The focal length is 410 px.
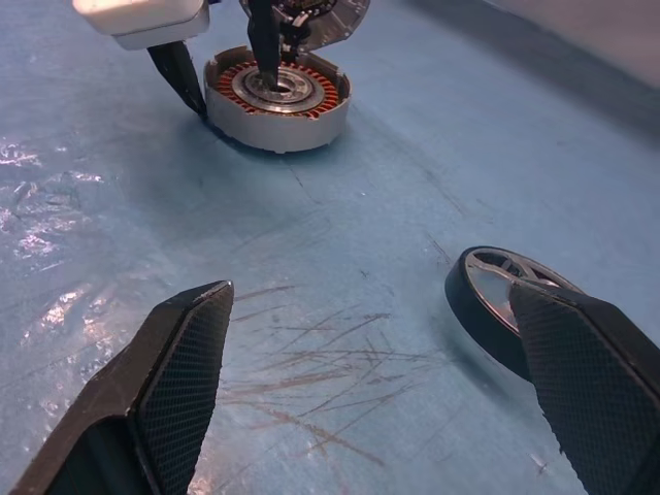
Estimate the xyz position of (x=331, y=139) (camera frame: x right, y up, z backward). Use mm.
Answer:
(5, 72, -269)

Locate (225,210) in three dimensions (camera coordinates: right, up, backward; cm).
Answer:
(-5.4, 2.1, -22.3)

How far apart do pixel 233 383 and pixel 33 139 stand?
0.610 feet

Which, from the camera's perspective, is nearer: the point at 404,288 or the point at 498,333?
the point at 498,333

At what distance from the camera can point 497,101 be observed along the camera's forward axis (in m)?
0.37

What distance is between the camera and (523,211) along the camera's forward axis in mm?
273

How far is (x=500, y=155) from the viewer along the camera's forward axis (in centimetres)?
31.4

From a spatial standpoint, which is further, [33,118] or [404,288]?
[33,118]

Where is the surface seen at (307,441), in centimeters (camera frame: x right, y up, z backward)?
(-0.6, -7.4, -15.5)

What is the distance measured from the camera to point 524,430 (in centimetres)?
17.5

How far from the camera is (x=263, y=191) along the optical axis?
239 mm

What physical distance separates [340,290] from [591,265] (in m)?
0.17

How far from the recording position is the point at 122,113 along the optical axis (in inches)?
10.10

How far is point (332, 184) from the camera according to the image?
254 millimetres

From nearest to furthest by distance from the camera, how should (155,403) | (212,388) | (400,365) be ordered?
(155,403) → (212,388) → (400,365)

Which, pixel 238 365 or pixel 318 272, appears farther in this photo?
pixel 318 272

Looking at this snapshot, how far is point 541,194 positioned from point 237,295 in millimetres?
230

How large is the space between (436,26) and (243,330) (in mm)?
446

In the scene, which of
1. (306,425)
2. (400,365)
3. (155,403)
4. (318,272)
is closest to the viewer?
(155,403)

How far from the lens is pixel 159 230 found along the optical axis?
20.6 centimetres

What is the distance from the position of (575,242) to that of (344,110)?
17.5cm

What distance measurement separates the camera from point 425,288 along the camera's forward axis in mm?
216

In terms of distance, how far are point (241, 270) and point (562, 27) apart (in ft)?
1.78
